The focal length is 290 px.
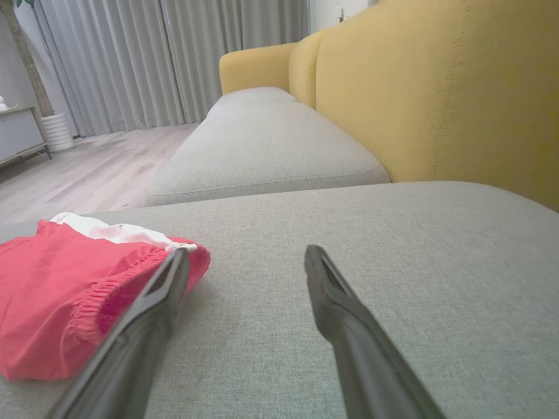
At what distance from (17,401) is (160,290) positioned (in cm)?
18.8

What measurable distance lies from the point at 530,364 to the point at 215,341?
7.92 inches

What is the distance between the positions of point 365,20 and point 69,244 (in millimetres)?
918

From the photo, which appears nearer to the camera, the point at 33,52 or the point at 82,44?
the point at 33,52

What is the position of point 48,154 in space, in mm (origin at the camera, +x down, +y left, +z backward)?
(-557, 2279, -2598)

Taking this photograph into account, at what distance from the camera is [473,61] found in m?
0.495

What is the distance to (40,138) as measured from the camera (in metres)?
2.470

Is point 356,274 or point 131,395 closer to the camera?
point 131,395

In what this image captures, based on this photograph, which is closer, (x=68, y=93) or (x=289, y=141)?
(x=289, y=141)

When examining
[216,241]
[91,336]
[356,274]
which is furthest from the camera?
[216,241]

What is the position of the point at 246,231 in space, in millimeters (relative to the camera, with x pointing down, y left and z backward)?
(26, 39, -329)

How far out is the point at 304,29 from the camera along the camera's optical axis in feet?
10.987

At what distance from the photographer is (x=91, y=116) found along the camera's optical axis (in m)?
3.486

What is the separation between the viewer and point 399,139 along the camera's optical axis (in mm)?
650

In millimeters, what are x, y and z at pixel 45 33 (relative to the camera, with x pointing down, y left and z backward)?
(-2029, 2658, -3035)

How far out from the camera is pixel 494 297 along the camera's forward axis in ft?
0.760

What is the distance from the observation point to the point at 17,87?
256.4 cm

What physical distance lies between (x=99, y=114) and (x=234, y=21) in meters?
1.994

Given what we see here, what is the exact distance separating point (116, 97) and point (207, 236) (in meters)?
3.925

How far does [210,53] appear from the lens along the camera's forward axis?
334.1cm

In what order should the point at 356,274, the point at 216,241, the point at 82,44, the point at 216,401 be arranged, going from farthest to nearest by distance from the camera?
the point at 82,44 → the point at 216,241 → the point at 356,274 → the point at 216,401

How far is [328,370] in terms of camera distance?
0.180 meters

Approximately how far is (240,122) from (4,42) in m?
3.145
